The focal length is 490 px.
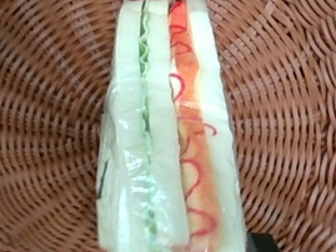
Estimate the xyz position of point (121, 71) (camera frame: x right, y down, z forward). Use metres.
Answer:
(-0.023, -0.027, 0.233)

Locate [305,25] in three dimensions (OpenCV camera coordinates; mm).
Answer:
(78, -58, 277)

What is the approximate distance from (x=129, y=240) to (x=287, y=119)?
0.466 ft

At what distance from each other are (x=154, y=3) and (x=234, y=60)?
2.35 inches

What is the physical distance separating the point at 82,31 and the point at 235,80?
0.09 metres

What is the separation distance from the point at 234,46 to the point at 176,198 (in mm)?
120

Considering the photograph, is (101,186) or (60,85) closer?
(101,186)

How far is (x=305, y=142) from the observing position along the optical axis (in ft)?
0.97

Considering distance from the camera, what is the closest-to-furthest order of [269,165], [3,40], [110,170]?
[110,170] → [3,40] → [269,165]

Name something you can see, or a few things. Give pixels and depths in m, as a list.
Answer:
- sandwich (169,153): 0.205 m

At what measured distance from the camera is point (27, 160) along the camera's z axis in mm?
290

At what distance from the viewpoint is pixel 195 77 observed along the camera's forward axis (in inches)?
8.95

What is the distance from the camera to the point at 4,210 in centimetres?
29.8

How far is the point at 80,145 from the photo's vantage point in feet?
0.95

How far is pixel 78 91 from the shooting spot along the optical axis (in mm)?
283

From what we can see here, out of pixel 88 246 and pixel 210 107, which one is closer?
pixel 210 107

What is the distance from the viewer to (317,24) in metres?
0.27

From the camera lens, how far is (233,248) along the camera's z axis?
190 mm
